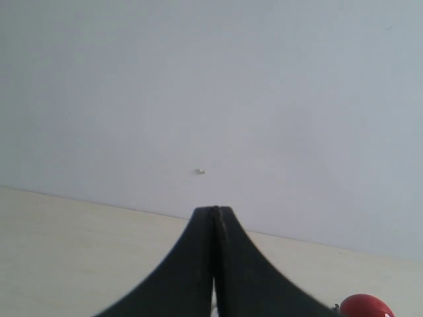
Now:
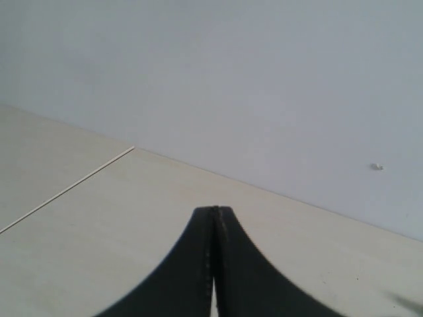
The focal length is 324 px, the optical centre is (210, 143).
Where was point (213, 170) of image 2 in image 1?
[43, 191]
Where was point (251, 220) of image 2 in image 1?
[84, 241]
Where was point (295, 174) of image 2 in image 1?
[131, 186]
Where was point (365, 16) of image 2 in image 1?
[176, 43]
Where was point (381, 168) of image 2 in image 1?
[203, 172]
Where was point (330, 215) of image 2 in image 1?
[165, 220]
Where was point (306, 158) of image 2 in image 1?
[139, 170]
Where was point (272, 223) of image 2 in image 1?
[107, 240]
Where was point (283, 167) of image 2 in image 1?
[118, 181]
